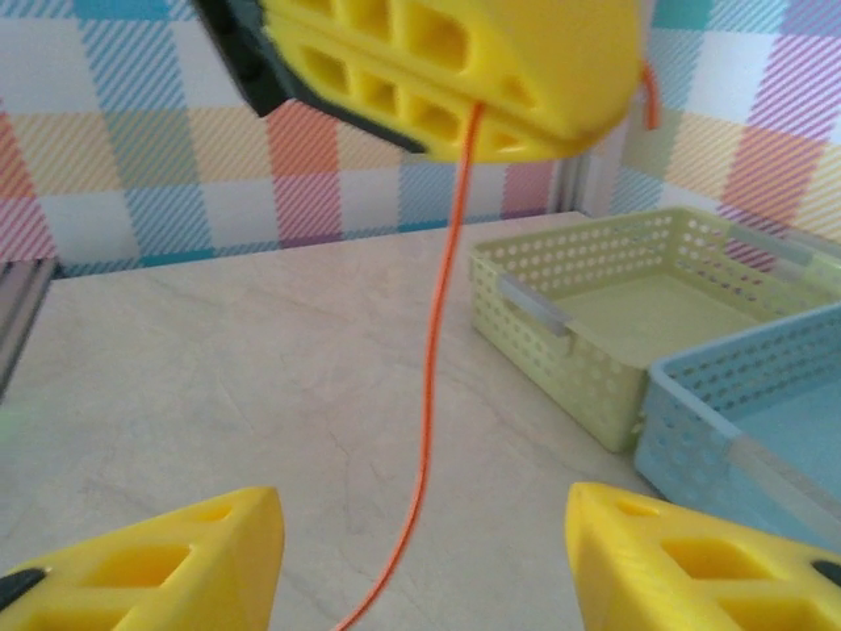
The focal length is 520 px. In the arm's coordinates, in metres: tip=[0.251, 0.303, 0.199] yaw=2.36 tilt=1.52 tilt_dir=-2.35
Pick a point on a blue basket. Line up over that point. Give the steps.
Blue basket: at (740, 443)
Going straight down, the gripper lands: below the image
Error right in the image: about 0.161 m
Error up in the image: about 0.126 m
Image right, in the arm's axes = (cos(yaw), sin(yaw)) = (cos(2.36), sin(2.36)) = (-0.710, 0.704)
Image up, in the arm's axes = (-sin(yaw), cos(yaw)) = (-0.704, -0.710)
Move = error right * image right + error up * image up = 0.161 * (-0.710, 0.704) + 0.126 * (-0.704, -0.710) = (-0.203, 0.024) m
Goal = tip + move = (0.251, 0.303) + (-0.203, 0.024) = (0.048, 0.327) m
Length of the move = sqrt((-0.203)^2 + 0.024^2) = 0.204 m
Lined up before the move (within 0.02 m)? 0.204 >= 0.02, so no
